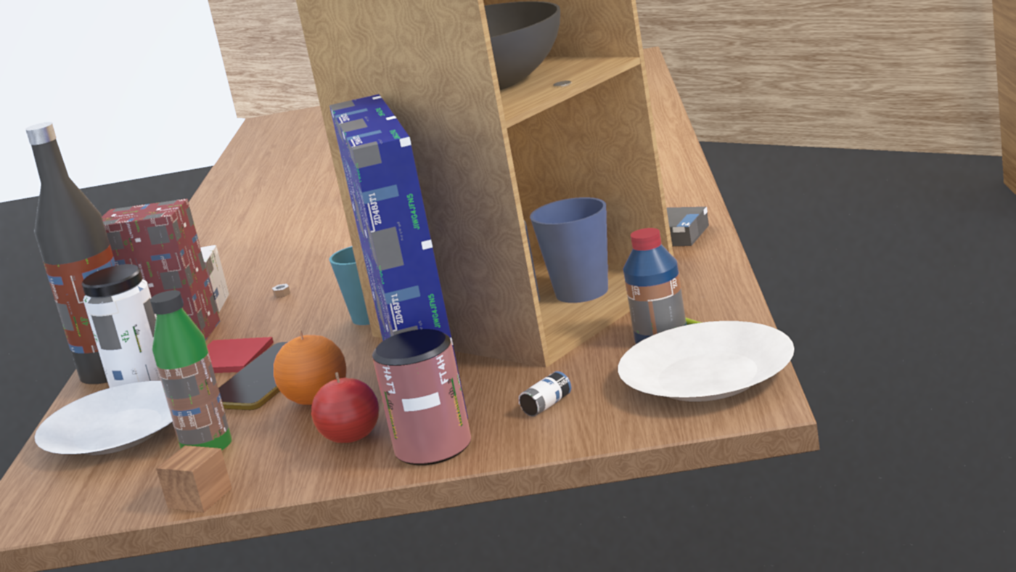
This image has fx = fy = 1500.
> I want to know how far the battery at column 544, row 393 is from the camera.
A. 9.5 m
B. 5.1 m
C. 2.7 m
D. 1.4 m
D.
> How far into the scene is the tile at column 236, row 353, counting from the camera?
A. 1.0 m
B. 0.6 m
C. 1.7 m
D. 0.3 m
C.
> Compute the depth of pixel column 138, row 210 in camera coordinates.
A. 2.5 m
B. 1.8 m
B.
> What's the distance to the plate at column 706, row 360 from the camera position?
A. 1.5 m
B. 3.0 m
C. 6.2 m
A.
> depth of pixel column 698, row 284
A. 8.2 m
B. 1.7 m
C. 3.7 m
B.
